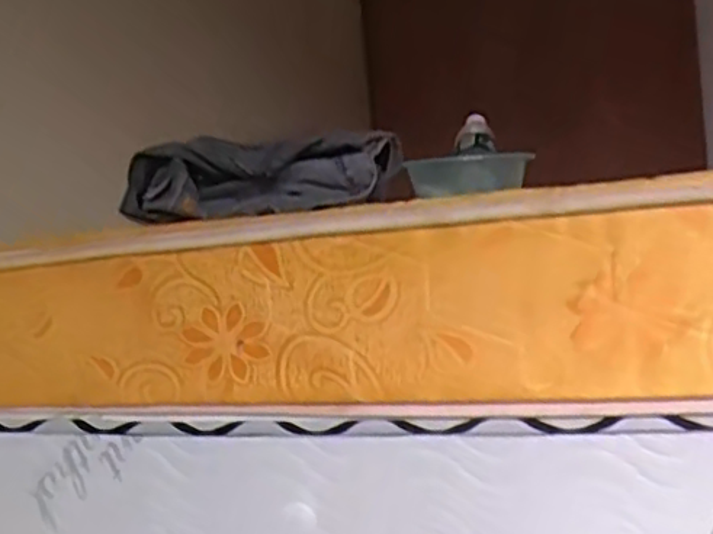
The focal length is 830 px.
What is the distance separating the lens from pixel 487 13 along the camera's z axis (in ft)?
7.947

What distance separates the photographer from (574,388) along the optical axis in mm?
706

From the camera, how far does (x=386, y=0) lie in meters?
2.379

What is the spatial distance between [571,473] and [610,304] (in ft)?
0.495

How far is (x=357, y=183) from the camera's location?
935mm

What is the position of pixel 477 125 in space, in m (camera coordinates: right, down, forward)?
(0.186, -0.219, 1.294)

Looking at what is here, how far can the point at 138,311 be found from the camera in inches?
32.44

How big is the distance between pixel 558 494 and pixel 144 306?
427 millimetres

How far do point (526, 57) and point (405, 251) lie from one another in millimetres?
1919

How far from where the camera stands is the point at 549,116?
260.2 centimetres

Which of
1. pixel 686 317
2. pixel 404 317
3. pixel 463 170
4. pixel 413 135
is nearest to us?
pixel 686 317

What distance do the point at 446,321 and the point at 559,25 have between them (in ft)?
6.470

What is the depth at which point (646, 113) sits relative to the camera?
2788mm

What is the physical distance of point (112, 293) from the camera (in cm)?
82.8

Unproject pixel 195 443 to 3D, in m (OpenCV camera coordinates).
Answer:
(-0.160, 0.175, 0.812)

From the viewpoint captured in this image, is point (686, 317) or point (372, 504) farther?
point (372, 504)

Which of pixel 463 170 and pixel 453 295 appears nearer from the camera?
pixel 453 295

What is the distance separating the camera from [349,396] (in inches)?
29.99

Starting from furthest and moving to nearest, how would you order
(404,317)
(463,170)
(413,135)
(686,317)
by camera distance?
(413,135)
(463,170)
(404,317)
(686,317)

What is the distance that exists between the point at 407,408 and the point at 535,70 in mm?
1976

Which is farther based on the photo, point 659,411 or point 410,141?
point 410,141

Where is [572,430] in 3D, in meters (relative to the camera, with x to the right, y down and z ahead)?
(0.184, 0.139, 0.717)

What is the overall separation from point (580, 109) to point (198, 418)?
2092 millimetres
